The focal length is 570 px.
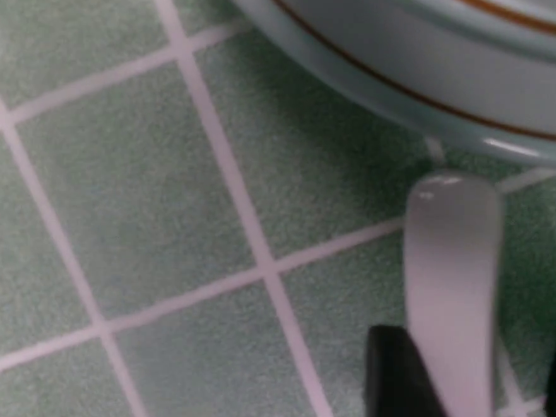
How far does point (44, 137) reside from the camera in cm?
11.7

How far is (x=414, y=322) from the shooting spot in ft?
0.37

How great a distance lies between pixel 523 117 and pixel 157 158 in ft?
0.22

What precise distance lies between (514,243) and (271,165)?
0.05m

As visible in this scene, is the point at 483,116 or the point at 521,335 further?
the point at 521,335

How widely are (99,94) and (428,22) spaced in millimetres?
64

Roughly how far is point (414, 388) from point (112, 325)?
2.66 inches

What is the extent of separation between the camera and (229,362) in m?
0.12

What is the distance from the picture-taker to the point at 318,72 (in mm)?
94

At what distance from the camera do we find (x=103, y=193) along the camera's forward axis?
0.12 m

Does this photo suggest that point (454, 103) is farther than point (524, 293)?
No

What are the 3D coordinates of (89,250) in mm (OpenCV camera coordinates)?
(-40, 9, 121)

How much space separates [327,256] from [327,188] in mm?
14

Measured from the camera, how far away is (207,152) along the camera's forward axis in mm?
116

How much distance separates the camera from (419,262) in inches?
4.36

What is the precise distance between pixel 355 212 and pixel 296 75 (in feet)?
0.10

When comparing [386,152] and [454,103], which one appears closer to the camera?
[454,103]

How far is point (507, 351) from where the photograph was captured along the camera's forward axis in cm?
12.1

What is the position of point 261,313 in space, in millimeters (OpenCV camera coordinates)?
(-4, 22, 122)

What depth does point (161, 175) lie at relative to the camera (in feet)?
0.38

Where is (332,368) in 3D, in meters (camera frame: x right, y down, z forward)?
(0.012, 0.035, 0.123)
